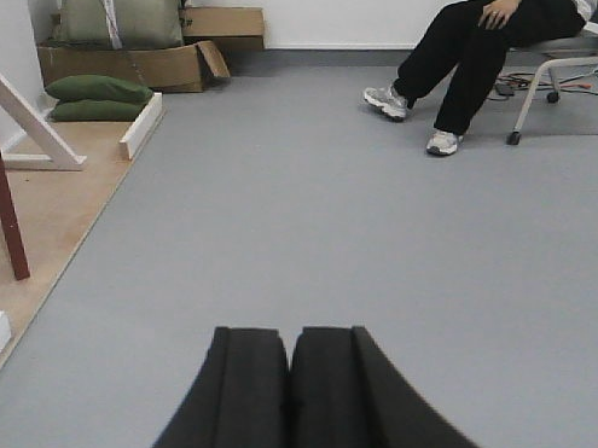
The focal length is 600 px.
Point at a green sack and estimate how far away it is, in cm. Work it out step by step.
Position in the image: (76, 87)
Edge pixels: (46, 87), (150, 90)
Apparent span = sqrt((150 - 46)^2 + (90 - 87)^2) = 104 px
True span ≈ 47.2 cm
Distance from the camera = focal length * true span / apparent span = 600 * 47.2 / 104 = 272.3 cm
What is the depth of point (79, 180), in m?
2.272
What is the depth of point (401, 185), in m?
2.263
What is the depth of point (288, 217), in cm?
204.0
